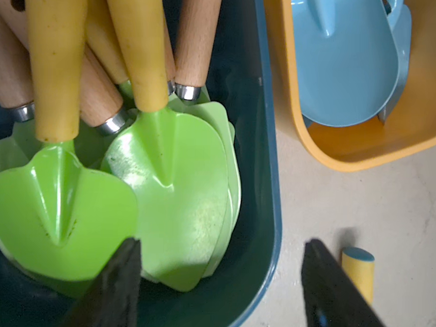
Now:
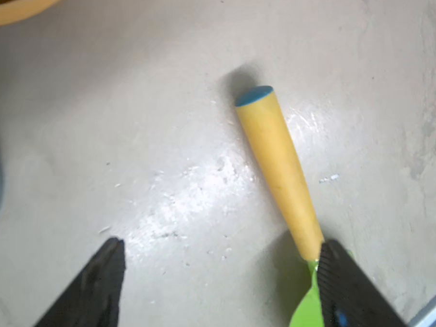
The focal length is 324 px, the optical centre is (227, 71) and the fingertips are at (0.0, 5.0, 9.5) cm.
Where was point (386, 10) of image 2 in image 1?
[433, 237]
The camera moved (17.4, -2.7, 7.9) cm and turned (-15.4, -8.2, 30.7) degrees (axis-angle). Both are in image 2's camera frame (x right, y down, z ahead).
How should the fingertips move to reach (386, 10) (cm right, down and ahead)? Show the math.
In image 1: (433, 237)
Lens distortion: small
Corrected for the turn = (433, 237) rotated by (15.4, 8.2, -30.7) degrees = (529, 11)
Shift in x = 529 - 386 = 143 px
Pixels from centre = 529 - 227 = 302 px
Depth = (focal length · move right - pixels from centre · move ahead) / shift = (324 · 17.4 - 302 · 7.9) / 143 = (5637.6 - 2385.8) / 143 = 3251.8 / 143 = 22.7 cm
Right of the camera ≈ 11.2 cm
Down from the camera ≈ -4.0 cm
From the fingertips = (right, down, depth) - fingertips = (11.2, -4.0, 22.7) - (0.0, 5.0, 9.5) = (11.2, -9.0, 13.2) cm
Would closing now pinch that exact spot? no
